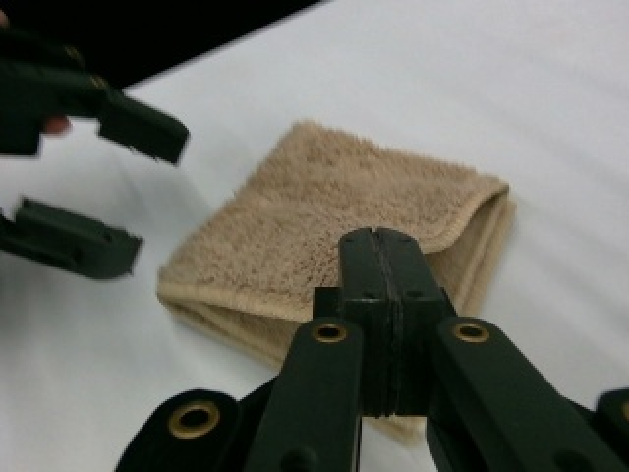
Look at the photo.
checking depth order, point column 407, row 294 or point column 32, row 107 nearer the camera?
point column 407, row 294
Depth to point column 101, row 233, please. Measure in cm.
14.3
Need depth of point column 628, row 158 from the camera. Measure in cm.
20.8
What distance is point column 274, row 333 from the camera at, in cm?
17.3
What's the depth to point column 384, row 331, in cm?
7.8
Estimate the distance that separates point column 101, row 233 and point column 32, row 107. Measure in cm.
9.5
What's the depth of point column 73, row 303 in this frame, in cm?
22.1
